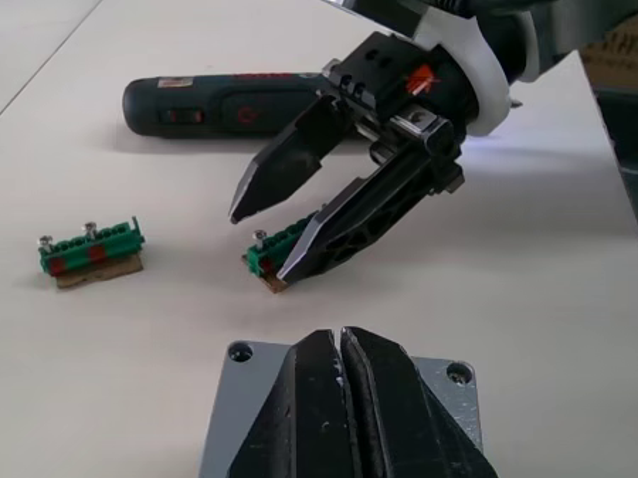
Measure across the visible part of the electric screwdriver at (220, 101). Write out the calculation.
True size ≈ 3.4 cm
Edge pixels: (220, 75), (220, 136)
Size in pixels = 136 − 75 = 61 px
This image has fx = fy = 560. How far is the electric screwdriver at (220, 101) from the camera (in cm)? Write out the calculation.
Depth = focal length × true size ÷ size in pixels = 560 × 3.4 ÷ 61 = 31.2 cm
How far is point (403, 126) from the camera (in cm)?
22.5
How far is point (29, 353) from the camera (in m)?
0.244
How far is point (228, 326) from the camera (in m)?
0.250
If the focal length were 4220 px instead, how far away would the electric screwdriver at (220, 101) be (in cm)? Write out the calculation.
Depth = focal length × true size ÷ size in pixels = 4220 × 3.4 ÷ 61 = 235.2 cm
